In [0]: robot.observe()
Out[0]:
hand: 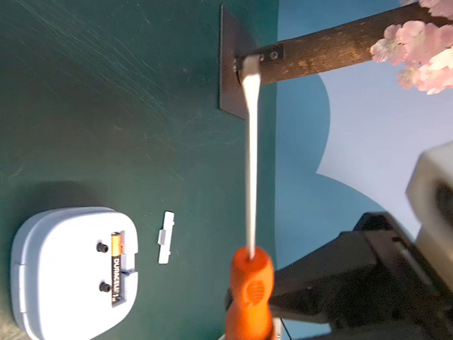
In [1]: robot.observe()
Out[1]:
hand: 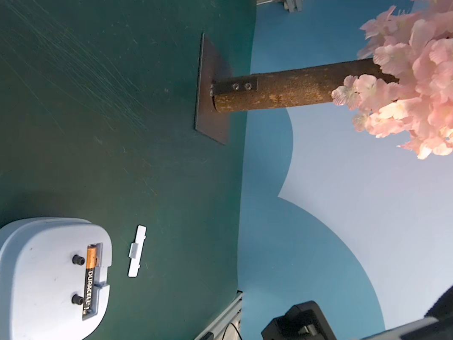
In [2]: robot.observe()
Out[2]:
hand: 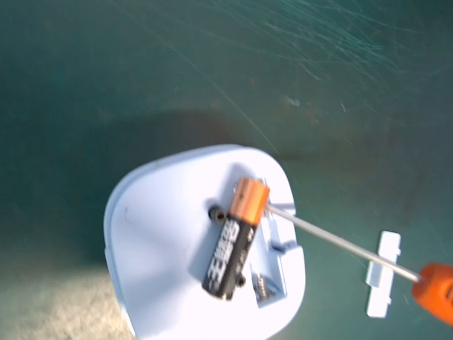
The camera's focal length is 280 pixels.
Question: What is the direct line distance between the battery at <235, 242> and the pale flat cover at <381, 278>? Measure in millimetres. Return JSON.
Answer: {"value_mm": 152}

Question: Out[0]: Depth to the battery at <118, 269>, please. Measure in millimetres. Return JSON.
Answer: {"value_mm": 209}

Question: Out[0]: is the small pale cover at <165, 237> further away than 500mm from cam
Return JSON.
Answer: {"value": false}

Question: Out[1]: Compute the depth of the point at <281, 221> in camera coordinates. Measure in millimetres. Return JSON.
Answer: {"value_mm": 691}

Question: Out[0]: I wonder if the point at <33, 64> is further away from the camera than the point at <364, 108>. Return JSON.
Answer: {"value": false}

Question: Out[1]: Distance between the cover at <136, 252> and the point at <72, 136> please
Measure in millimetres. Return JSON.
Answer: {"value_mm": 146}

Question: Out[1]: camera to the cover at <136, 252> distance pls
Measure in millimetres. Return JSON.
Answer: {"value_mm": 314}

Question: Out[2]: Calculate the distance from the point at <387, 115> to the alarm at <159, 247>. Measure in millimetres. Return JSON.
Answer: {"value_mm": 182}

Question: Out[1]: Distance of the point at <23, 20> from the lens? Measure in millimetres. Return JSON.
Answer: {"value_mm": 187}

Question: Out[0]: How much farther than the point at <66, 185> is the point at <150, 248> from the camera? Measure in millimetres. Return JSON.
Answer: {"value_mm": 87}

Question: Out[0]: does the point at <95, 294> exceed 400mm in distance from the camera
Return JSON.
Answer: {"value": false}

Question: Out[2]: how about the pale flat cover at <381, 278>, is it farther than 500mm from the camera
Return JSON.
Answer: {"value": false}

